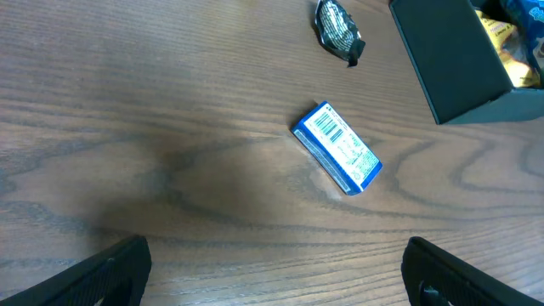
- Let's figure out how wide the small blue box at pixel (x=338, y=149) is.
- The small blue box at pixel (x=338, y=149): about 0.039 metres.
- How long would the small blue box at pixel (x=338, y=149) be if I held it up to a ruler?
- 0.076 metres or so.
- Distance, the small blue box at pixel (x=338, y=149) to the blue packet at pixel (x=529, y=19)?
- Close to 0.341 metres.
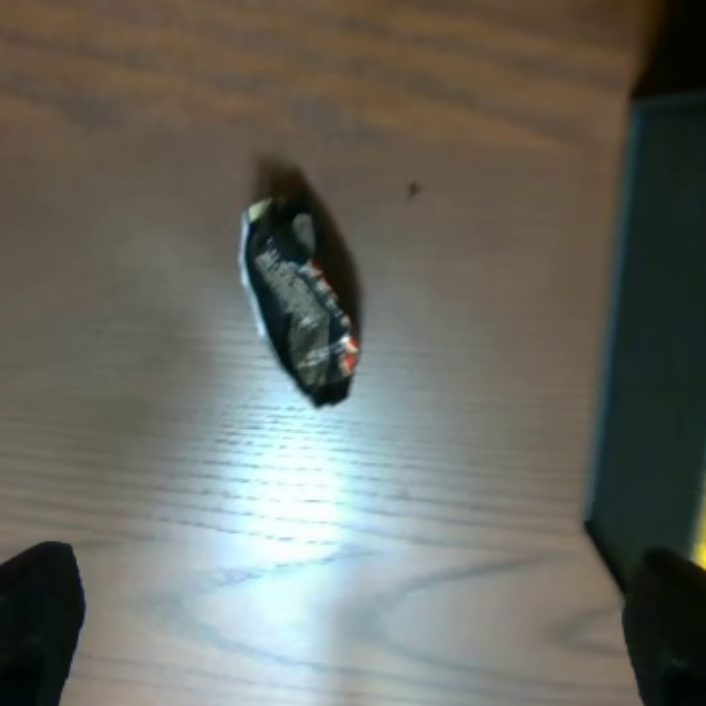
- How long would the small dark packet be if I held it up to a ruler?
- 0.078 metres or so.
